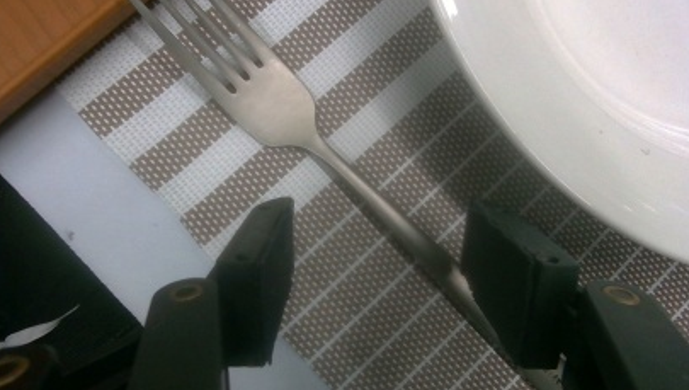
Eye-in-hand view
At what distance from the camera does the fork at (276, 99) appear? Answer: 11.8 centimeters
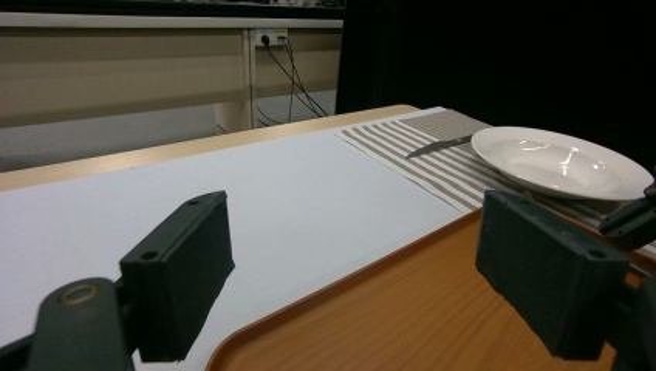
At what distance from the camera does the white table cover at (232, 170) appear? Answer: 42.7 centimeters
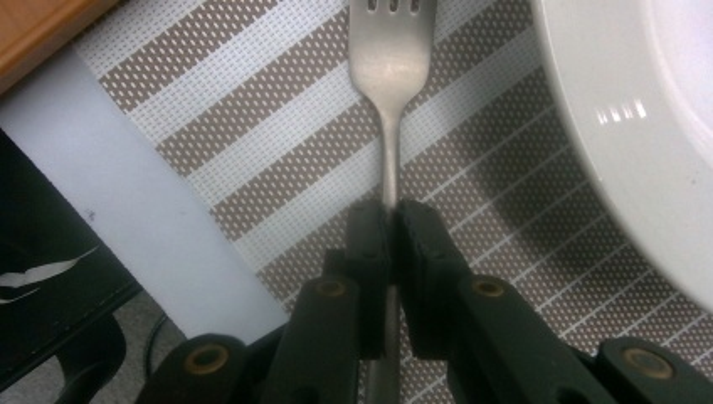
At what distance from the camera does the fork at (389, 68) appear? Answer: 8.4 centimeters
